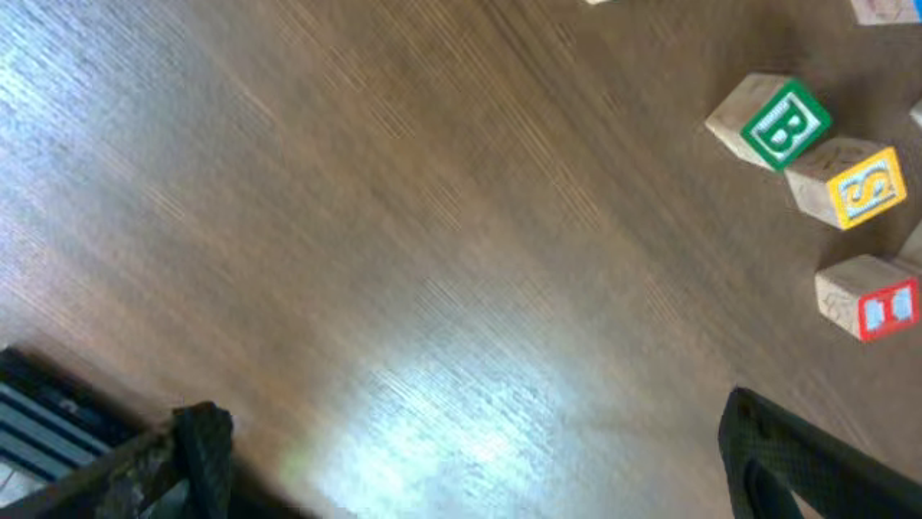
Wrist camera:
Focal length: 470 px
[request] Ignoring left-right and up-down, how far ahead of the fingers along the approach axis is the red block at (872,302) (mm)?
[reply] Approximately 140 mm.
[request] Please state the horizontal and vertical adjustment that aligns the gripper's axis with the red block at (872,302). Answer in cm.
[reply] You'd move 21.7 cm to the right and 5.5 cm down.
